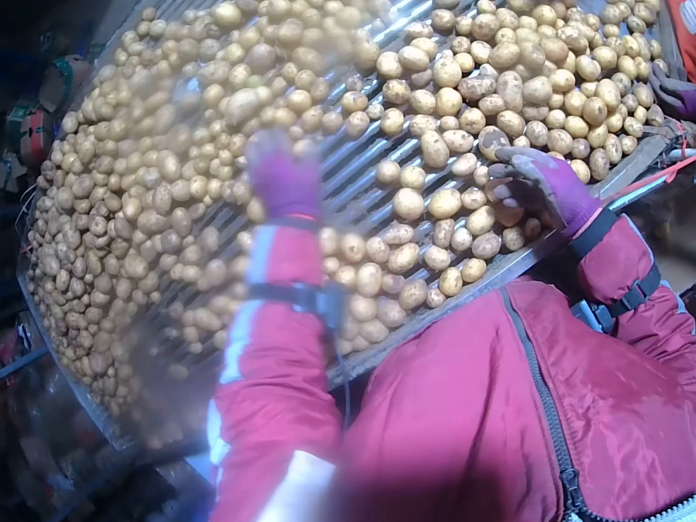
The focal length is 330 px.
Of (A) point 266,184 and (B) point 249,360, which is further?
(A) point 266,184

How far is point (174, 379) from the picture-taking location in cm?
72.7

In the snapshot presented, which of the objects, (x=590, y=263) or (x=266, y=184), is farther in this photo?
(x=266, y=184)

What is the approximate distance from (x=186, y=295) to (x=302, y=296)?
1.344 ft

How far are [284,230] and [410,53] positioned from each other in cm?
32.5

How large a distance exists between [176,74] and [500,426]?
29.41 inches

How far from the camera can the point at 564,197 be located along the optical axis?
31.3 cm

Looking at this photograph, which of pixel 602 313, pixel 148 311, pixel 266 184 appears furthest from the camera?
pixel 148 311

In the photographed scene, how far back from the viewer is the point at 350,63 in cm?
48.3

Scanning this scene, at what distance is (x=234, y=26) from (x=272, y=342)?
575 mm

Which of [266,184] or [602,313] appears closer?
[602,313]

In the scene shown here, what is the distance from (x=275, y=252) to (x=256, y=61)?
34.5cm

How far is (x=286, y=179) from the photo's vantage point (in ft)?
1.440

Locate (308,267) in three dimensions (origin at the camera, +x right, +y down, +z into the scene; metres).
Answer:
(-0.047, 0.008, 0.397)

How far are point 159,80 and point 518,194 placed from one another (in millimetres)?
723

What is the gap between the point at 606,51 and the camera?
0.337 metres

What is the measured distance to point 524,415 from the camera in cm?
17.3

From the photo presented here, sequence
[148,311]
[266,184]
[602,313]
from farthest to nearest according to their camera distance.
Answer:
[148,311], [266,184], [602,313]

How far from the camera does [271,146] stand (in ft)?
1.479

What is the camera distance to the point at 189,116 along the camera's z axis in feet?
1.869

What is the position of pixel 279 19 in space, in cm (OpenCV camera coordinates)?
(-11.7, -41.0, 44.4)

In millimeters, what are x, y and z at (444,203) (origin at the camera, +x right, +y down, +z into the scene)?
(143, -85, 472)

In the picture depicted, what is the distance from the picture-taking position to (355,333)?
1.866ft
